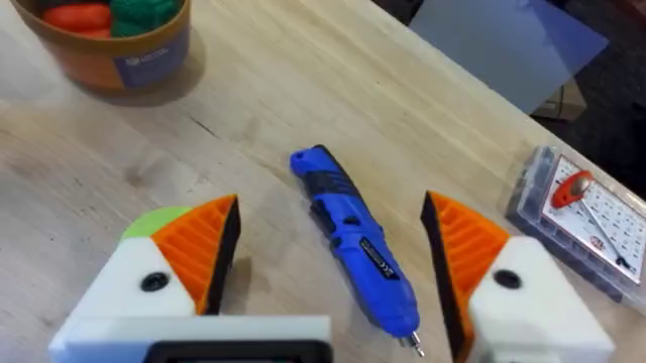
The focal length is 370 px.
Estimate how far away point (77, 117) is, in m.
0.355
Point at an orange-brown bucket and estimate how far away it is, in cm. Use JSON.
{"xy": [117, 65], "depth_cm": 31.6}
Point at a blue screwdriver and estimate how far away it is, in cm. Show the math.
Location: (353, 231)
Endpoints: (341, 263), (385, 240)
Size in the image = sqrt((385 - 341)**2 + (263 - 240)**2) = 50 px
Actual size ~ 4.8 cm
Depth = focal length * actual size / size in the image = 370 * 4.8 / 50 = 35.5 cm
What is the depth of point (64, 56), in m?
0.308
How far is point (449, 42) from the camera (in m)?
1.431
